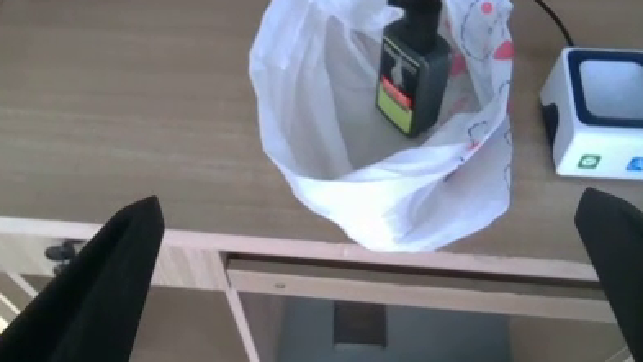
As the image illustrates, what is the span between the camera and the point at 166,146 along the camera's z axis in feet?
1.738

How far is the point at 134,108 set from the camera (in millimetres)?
561

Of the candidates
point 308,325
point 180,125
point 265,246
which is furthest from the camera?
point 308,325

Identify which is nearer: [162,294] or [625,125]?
[625,125]

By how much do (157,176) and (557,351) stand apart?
725 millimetres

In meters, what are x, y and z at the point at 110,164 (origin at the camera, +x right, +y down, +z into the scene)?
(-0.200, -0.014, 0.515)

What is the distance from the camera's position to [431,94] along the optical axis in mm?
500

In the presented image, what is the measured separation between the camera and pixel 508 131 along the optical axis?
20.20 inches

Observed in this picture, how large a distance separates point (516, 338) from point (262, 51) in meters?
0.869

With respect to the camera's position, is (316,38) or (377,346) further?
(377,346)

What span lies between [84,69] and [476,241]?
0.450 meters

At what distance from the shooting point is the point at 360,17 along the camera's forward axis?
2.025 feet

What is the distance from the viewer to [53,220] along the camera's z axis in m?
0.474

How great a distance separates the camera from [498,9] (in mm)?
552

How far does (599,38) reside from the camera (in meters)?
0.646

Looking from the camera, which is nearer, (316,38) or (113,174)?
(113,174)

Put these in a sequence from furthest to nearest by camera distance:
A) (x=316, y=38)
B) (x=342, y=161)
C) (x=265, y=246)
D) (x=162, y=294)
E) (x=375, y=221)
(x=162, y=294)
(x=316, y=38)
(x=342, y=161)
(x=265, y=246)
(x=375, y=221)

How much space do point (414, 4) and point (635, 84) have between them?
22.7cm

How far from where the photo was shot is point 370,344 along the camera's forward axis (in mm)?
1120

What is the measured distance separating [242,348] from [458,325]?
48.8cm

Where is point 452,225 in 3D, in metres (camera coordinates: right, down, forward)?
(0.109, 0.038, 0.440)

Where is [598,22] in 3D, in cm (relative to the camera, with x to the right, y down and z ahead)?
(33.3, -18.8, 66.1)

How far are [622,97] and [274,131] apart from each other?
0.320m
